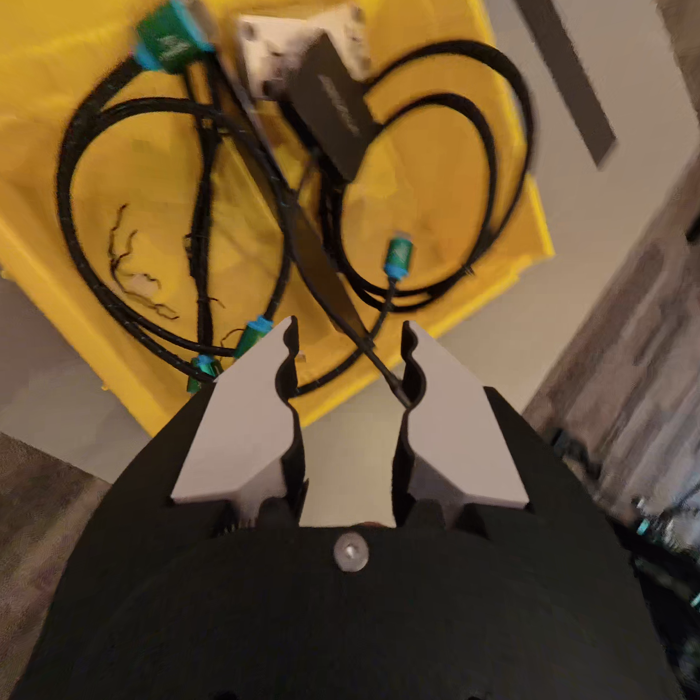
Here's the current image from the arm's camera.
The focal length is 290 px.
How far does the camera sit from point (x=82, y=426)? 214 mm
Seen from the camera, which is farther off, point (x=670, y=31) or point (x=384, y=493)? point (x=670, y=31)
Quick one: depth of point (x=394, y=7)? 196 mm
